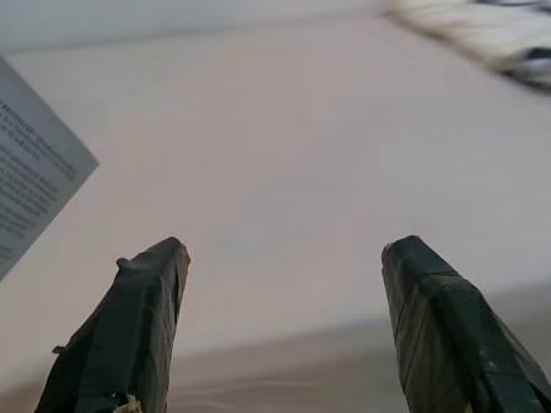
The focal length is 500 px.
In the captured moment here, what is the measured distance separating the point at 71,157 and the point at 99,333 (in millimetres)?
190

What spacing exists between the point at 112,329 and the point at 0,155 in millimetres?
168

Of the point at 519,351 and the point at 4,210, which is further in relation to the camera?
the point at 4,210

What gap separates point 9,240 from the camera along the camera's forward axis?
0.231 m

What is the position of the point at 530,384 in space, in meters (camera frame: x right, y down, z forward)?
(0.033, 0.023, 0.066)

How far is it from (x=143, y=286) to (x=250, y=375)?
1.343 feet

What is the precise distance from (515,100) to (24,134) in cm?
77.7

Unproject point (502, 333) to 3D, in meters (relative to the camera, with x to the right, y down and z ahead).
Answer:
(0.032, 0.018, 0.072)

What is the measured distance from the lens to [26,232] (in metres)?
0.239

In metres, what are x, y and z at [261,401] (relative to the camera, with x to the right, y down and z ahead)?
(-0.014, 0.186, 0.475)

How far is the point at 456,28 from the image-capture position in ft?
2.998

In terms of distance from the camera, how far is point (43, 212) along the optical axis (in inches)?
9.51

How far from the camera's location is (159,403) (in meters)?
0.073

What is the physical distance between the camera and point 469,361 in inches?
2.68

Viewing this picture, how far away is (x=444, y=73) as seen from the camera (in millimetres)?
855

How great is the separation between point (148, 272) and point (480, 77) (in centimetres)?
87.6

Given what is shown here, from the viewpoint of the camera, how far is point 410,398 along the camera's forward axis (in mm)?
90

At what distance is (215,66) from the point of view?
2.870 ft

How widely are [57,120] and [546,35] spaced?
859 mm
